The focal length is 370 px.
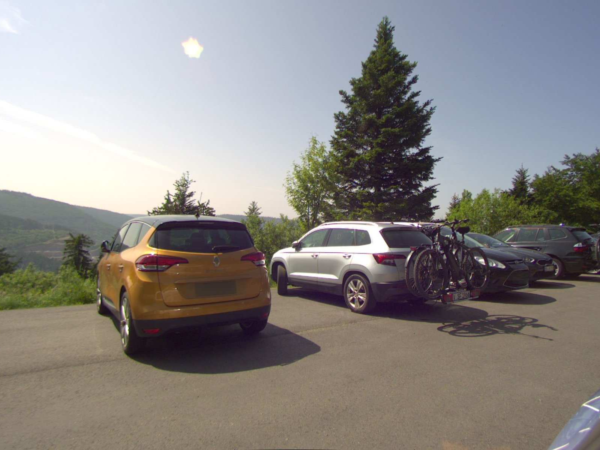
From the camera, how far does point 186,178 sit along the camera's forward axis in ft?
71.3

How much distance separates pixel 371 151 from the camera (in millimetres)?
16658

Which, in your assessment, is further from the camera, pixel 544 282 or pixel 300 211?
pixel 300 211

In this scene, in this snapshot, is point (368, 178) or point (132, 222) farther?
point (368, 178)

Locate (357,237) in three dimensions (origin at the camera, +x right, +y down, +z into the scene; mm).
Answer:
(1067, 218, 6960)

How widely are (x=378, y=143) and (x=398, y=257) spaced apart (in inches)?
452

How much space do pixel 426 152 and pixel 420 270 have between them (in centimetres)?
1386

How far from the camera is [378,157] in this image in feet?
59.2

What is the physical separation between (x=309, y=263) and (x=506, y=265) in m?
3.96

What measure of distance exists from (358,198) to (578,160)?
29.1 meters

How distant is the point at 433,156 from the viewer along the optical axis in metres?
18.1

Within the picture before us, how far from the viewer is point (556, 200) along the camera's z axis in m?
37.1

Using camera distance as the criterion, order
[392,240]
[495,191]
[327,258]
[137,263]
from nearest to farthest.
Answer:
1. [137,263]
2. [392,240]
3. [327,258]
4. [495,191]

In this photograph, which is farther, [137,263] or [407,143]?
[407,143]

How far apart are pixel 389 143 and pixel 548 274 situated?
917cm

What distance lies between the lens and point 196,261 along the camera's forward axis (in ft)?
13.9

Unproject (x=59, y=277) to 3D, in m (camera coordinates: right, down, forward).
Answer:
(-5.23, 1.10, 8.06)

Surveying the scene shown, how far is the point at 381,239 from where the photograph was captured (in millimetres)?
6384

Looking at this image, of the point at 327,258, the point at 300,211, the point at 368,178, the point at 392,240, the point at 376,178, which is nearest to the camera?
the point at 392,240

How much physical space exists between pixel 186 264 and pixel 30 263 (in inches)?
2162

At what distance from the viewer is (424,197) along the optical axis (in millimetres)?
16857

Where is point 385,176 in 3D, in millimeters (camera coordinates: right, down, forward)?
(4227, -2333, 18455)

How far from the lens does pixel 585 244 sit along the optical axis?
10.9m
